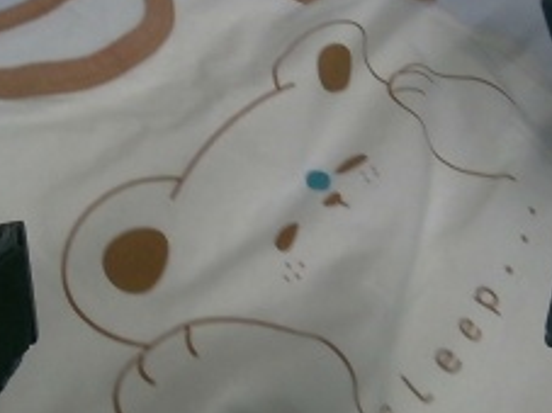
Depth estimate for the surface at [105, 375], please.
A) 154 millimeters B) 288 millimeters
A) 154 millimeters
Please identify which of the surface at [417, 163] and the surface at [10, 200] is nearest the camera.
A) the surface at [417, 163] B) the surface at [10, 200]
B) the surface at [10, 200]
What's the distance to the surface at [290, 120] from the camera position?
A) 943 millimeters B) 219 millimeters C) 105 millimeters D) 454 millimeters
B) 219 millimeters
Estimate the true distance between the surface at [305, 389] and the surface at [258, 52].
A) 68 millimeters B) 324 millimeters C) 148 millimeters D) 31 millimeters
C) 148 millimeters
